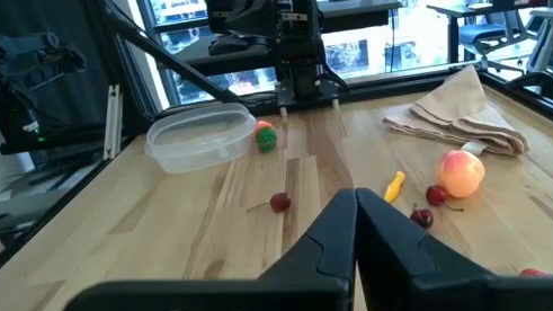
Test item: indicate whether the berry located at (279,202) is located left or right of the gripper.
left
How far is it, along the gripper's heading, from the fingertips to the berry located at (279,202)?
10.8 inches
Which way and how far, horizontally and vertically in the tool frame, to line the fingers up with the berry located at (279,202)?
left 2.3 inches and down 6.3 inches
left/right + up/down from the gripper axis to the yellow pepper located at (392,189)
right 2.7 inches and down 5.6 inches
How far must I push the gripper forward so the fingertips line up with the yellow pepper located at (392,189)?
10.9 inches
